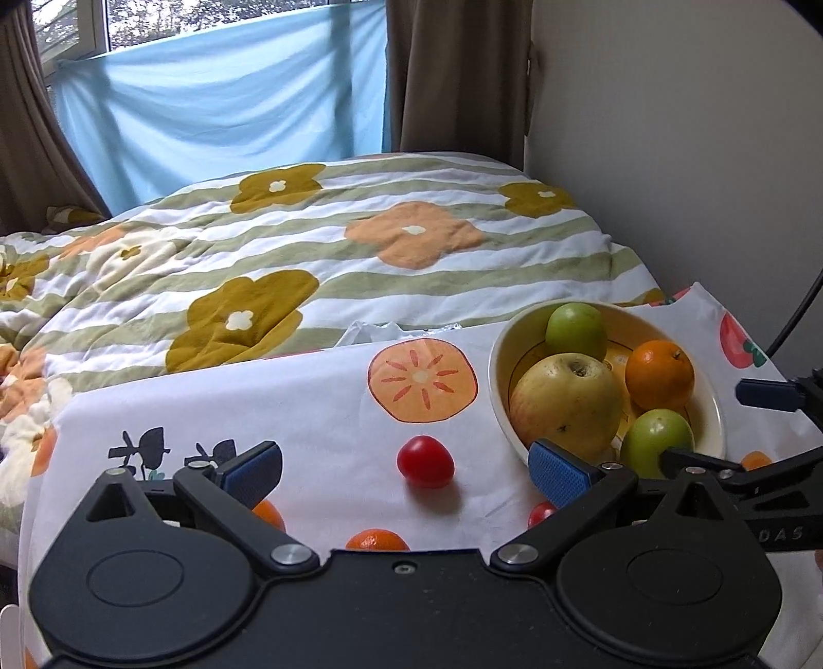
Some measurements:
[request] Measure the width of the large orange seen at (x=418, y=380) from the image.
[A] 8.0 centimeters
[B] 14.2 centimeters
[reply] A
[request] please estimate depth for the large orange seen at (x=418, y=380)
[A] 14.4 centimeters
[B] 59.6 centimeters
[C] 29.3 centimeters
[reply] C
